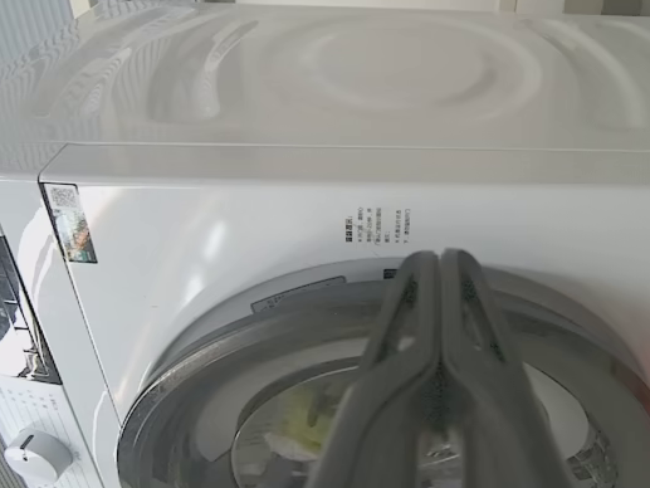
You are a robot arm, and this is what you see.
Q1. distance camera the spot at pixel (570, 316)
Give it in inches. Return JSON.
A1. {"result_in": 16.8}

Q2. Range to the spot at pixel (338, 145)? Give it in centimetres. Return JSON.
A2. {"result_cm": 45.3}

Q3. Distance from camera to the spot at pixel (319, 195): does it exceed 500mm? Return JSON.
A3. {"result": false}

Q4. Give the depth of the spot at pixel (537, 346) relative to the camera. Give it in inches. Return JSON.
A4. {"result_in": 16.6}

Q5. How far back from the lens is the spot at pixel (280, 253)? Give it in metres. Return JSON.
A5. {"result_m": 0.440}

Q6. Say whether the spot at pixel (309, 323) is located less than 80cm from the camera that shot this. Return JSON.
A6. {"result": true}

